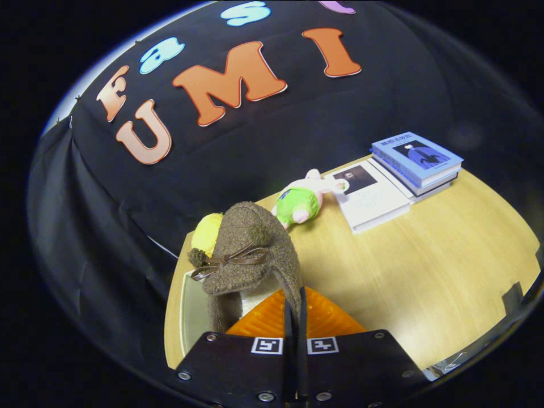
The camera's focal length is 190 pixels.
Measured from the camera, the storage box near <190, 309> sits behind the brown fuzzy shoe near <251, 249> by 5.0 inches.
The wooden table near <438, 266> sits 9.1 inches from the camera.
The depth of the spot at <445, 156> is 12.2 inches.
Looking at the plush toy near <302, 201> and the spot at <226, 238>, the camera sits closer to the spot at <226, 238>.
